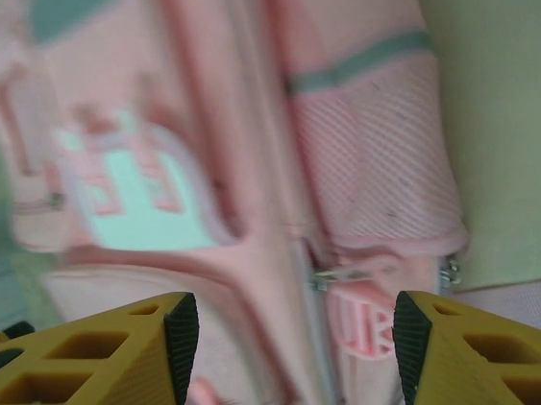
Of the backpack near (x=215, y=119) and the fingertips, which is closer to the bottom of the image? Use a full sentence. The fingertips are closer to the bottom edge than the backpack near (x=215, y=119).
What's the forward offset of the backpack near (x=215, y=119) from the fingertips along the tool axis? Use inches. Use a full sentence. The fingertips would draw even with the backpack near (x=215, y=119) after a forward move of 3.4 inches.
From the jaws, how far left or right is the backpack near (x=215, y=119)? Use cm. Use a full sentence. The left/right displacement of the backpack near (x=215, y=119) relative to the tool tip is 3.6 centimeters to the left.
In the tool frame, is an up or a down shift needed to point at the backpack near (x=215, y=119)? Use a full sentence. To aim directly at the backpack near (x=215, y=119), the end effector must shift, in its own frame, up.
